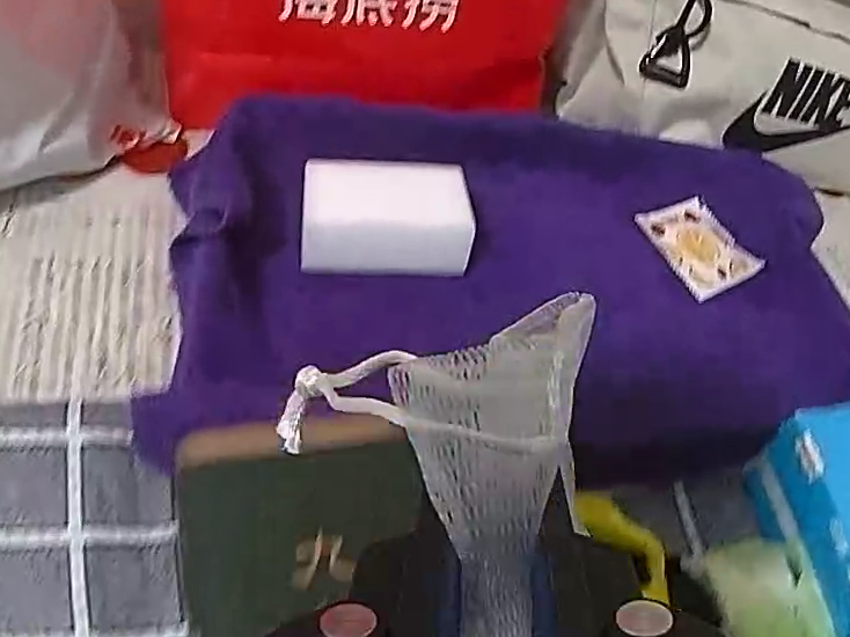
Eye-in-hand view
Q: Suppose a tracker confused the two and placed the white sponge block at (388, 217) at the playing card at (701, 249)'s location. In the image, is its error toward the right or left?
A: Right
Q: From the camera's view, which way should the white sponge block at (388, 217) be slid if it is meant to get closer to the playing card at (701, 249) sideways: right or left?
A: Right
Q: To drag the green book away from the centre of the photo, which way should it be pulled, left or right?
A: Left
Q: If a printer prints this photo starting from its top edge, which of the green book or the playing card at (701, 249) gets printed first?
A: The playing card
